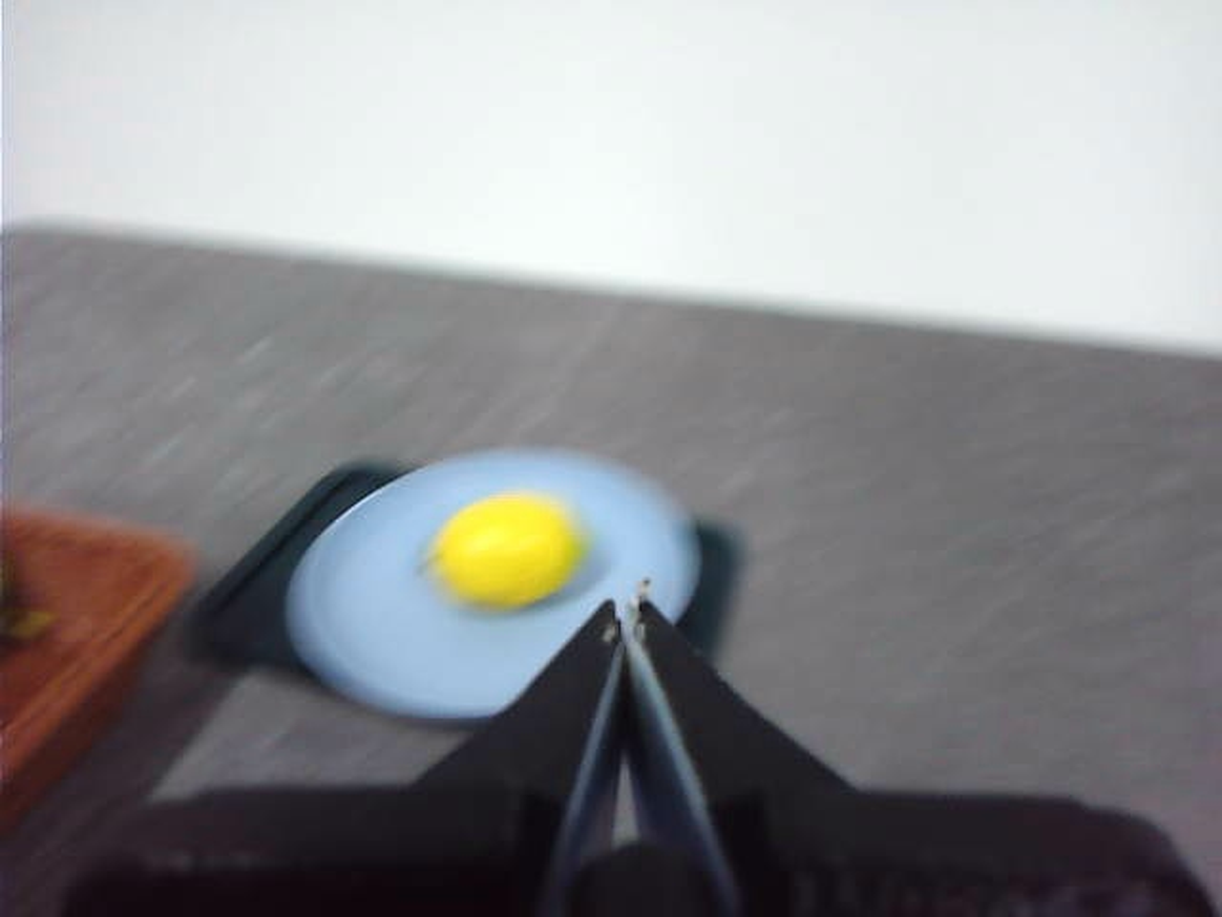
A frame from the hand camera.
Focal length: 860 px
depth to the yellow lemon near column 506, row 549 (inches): 16.9
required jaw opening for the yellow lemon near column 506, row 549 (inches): 3.0
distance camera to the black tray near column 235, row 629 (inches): 17.7
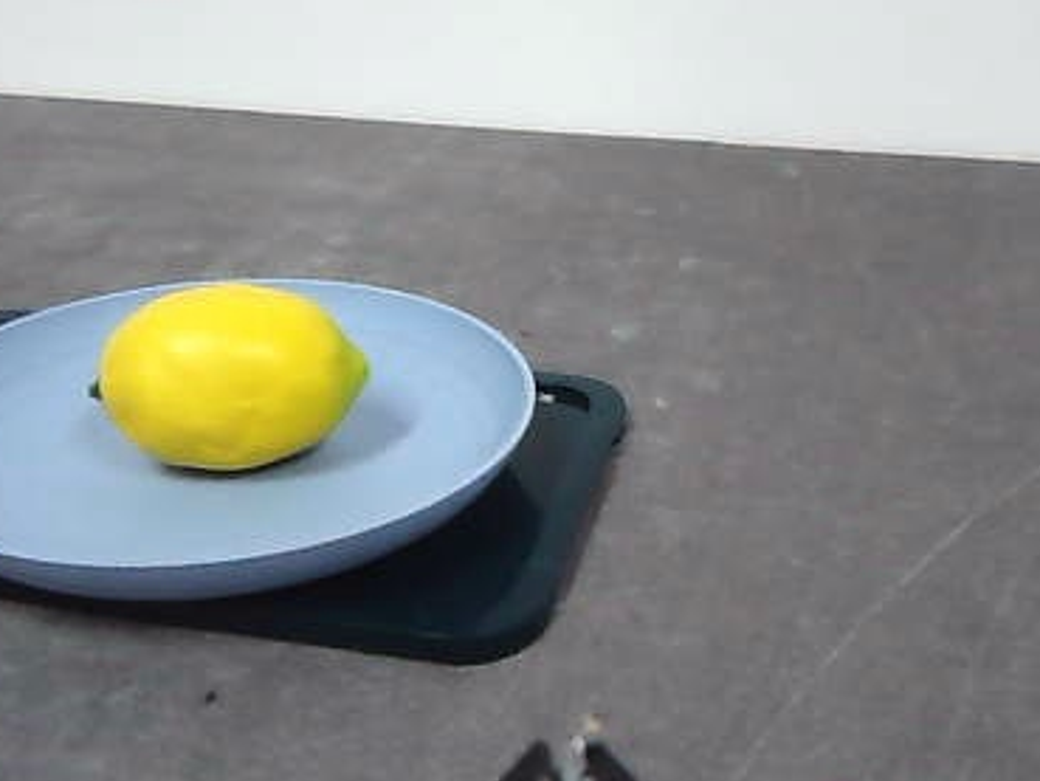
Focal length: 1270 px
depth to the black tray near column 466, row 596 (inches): 14.2
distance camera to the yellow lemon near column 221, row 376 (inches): 15.0
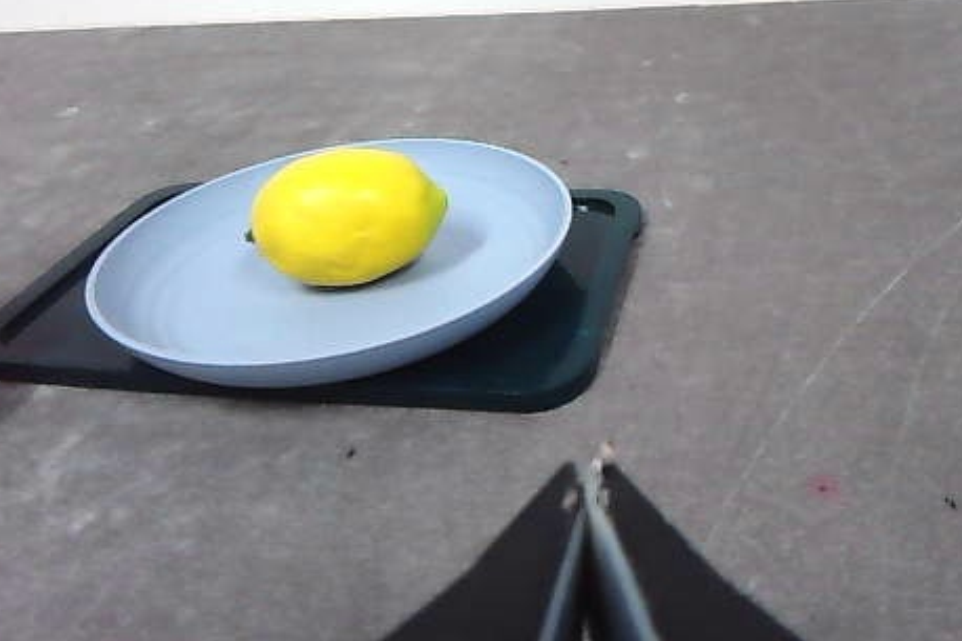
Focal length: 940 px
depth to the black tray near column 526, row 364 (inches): 14.3
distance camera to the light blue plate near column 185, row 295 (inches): 16.3
